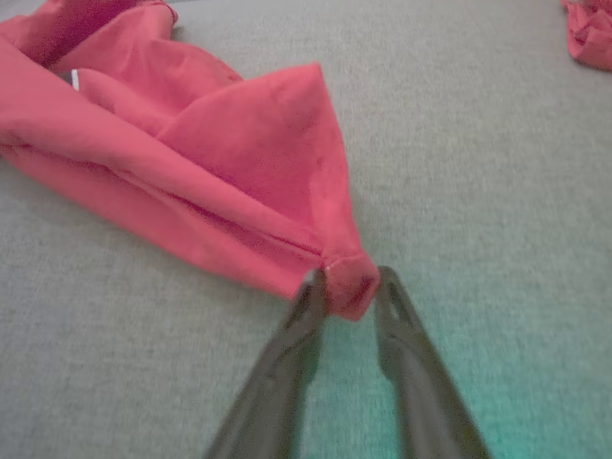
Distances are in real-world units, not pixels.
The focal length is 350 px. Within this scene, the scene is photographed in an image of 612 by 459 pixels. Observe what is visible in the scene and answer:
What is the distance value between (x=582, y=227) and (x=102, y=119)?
201 millimetres

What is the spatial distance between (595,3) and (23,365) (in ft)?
1.114

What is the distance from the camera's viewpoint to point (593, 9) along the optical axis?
0.195m

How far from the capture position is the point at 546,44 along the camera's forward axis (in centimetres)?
21.4

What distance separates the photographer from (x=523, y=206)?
135mm

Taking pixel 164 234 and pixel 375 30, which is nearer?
pixel 164 234

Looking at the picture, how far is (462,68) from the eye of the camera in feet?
0.659

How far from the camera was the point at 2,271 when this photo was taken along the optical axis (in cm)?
15.4

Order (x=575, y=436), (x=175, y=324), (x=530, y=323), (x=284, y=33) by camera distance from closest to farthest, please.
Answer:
(x=575, y=436)
(x=530, y=323)
(x=175, y=324)
(x=284, y=33)

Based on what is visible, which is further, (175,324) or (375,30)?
(375,30)

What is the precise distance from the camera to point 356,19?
26.0cm

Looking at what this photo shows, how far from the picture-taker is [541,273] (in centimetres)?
11.7

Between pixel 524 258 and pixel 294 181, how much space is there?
9.1cm

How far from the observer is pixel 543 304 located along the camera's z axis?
0.111m

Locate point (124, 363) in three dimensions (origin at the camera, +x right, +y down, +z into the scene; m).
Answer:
(-0.063, 0.047, 0.125)

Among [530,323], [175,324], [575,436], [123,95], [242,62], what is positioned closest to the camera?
[575,436]

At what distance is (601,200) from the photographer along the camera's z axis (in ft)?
0.431

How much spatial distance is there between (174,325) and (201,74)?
12.0 cm

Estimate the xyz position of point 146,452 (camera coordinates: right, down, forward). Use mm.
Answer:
(-50, 70, 109)

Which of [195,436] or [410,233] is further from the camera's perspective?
[410,233]

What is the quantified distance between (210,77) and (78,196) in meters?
0.081

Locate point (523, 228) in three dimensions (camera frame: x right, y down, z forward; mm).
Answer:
(86, -1, 129)
